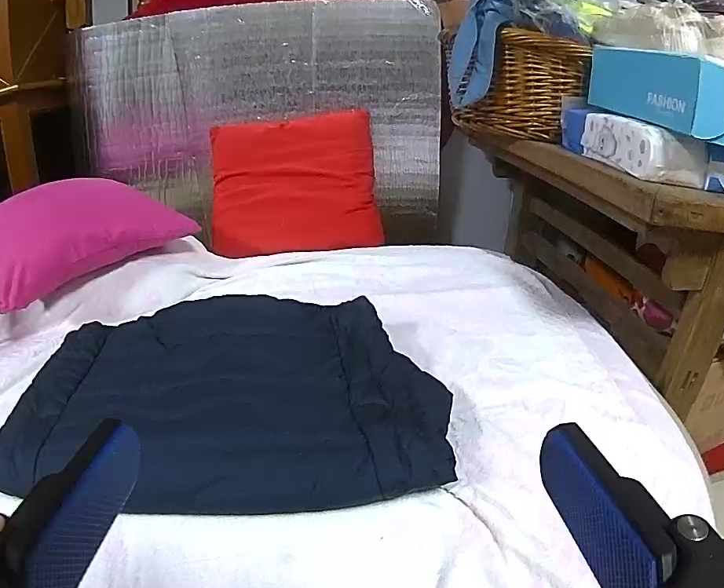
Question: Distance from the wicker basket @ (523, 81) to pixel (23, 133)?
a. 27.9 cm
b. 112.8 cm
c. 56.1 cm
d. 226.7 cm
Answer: b. 112.8 cm

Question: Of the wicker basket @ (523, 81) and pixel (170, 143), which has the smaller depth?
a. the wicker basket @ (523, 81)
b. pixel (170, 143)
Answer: a. the wicker basket @ (523, 81)

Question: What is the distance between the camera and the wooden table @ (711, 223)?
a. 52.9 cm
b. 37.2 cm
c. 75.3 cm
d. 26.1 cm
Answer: a. 52.9 cm

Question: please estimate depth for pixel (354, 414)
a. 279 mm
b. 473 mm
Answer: b. 473 mm

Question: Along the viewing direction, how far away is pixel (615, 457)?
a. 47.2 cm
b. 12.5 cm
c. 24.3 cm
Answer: a. 47.2 cm

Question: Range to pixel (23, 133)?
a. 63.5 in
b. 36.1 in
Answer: b. 36.1 in

